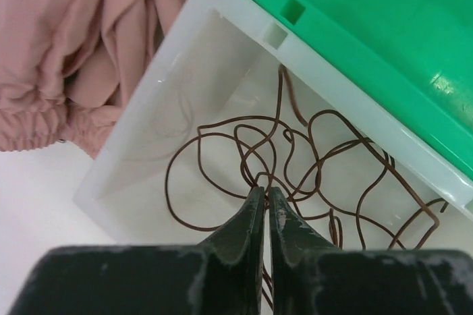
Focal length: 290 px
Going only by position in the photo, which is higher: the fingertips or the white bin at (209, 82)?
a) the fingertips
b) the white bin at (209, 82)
b
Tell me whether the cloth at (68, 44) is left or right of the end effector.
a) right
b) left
b
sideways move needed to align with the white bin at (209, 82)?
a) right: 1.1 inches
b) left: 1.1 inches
b
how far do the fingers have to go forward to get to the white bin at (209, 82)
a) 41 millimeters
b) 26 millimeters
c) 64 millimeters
a
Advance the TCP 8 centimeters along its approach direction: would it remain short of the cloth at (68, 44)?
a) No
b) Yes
a
